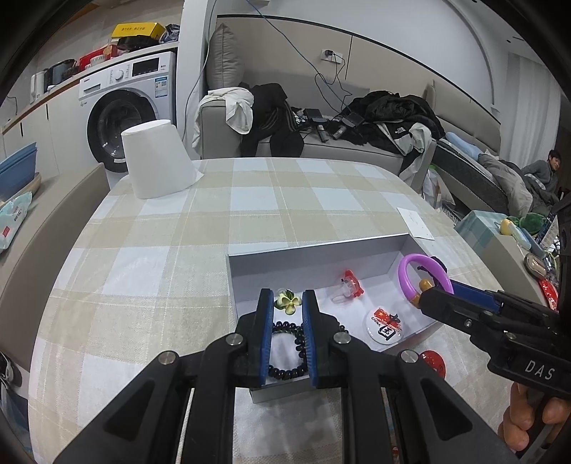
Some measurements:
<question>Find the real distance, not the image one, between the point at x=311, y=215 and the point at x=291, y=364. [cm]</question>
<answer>Approximately 21.8 cm.</answer>
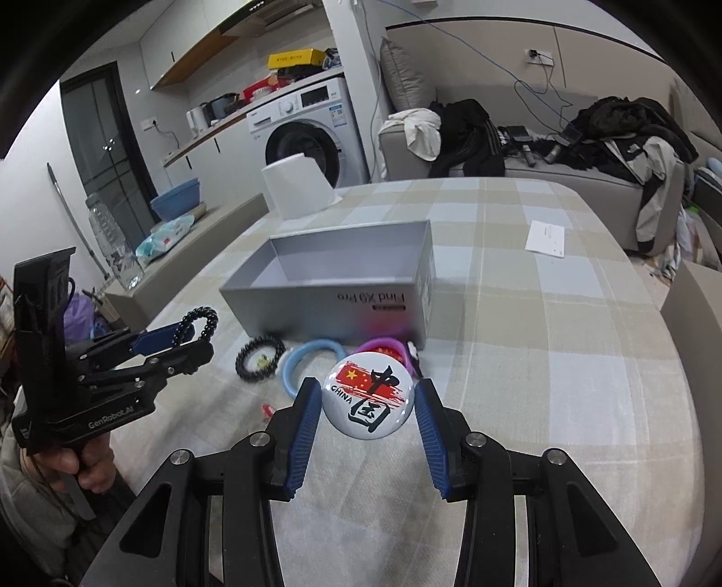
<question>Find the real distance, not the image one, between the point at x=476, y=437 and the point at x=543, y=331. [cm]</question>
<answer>Approximately 16.5 cm.</answer>
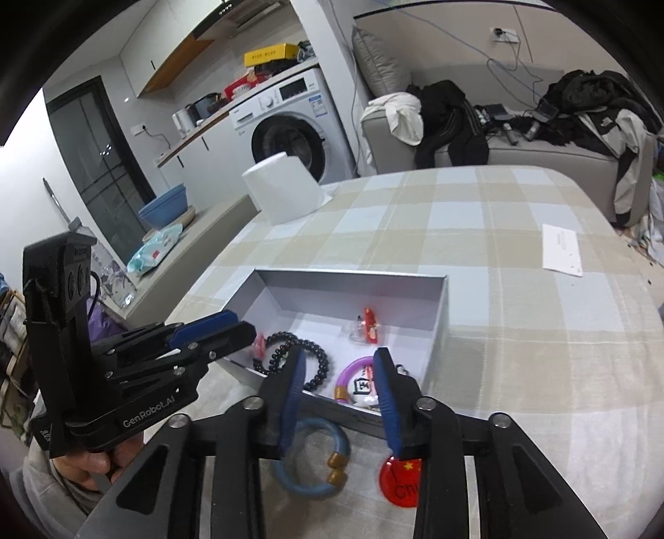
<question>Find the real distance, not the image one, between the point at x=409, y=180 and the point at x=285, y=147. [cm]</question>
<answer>Approximately 104.6 cm.</answer>
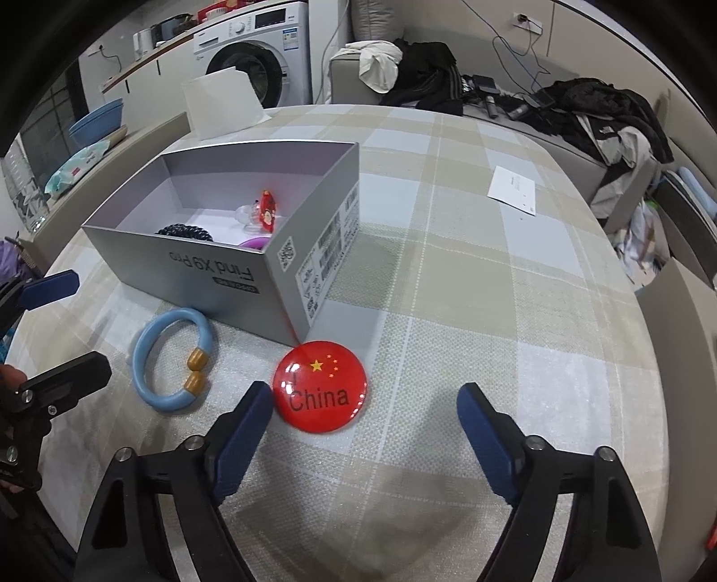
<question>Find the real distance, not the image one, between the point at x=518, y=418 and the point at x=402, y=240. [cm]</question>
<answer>Approximately 13.0 cm.</answer>
